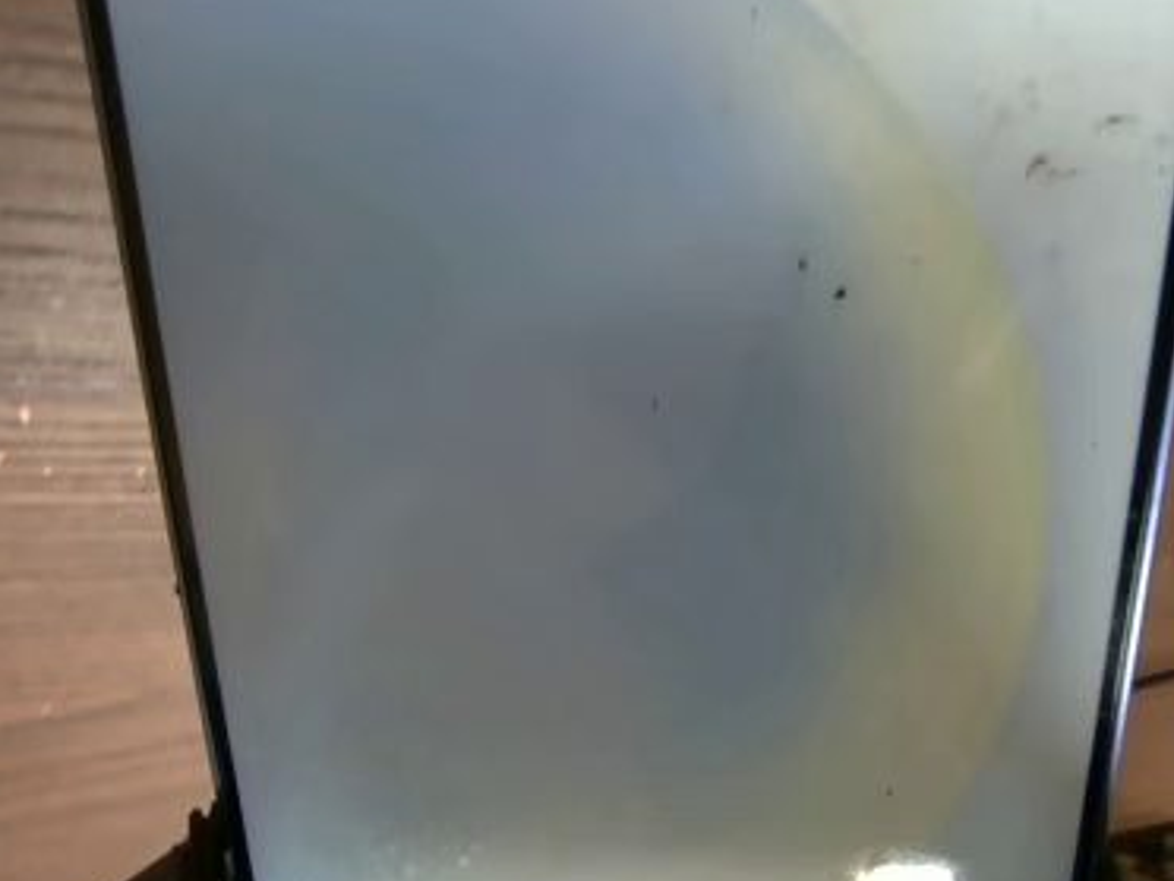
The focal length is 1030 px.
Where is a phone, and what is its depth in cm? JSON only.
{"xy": [661, 263], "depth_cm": 7.1}
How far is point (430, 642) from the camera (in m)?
0.080
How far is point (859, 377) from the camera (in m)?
0.074
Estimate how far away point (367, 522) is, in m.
0.077
